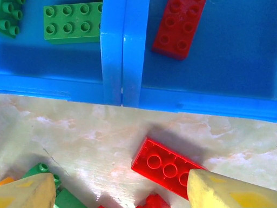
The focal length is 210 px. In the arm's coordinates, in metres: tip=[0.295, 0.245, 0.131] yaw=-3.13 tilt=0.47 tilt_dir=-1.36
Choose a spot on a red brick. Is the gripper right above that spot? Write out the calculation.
Red brick: pixel (167, 166)
Spot straight below the gripper: (132, 139)
Error right in the picture ≈ 0.033 m
Error up in the picture ≈ -0.021 m
Picture right, in the arm's axes = (cos(yaw), sin(yaw)) = (cos(-3.13), sin(-3.13)) = (-1.000, -0.012)
Picture up, in the arm's axes = (-sin(yaw), cos(yaw)) = (0.012, -1.000)
Move = error right · picture right + error up · picture up = 0.033 · (-1.000, -0.012) + (-0.021) · (0.012, -1.000) = (-0.033, 0.021) m
New position = tip + move = (0.295, 0.245) + (-0.033, 0.021) = (0.262, 0.266) m
Distance to move = √((-0.033)² + 0.021²) = 0.039 m
Lined up (within 0.02 m)? 0.039 ≥ 0.02, so no
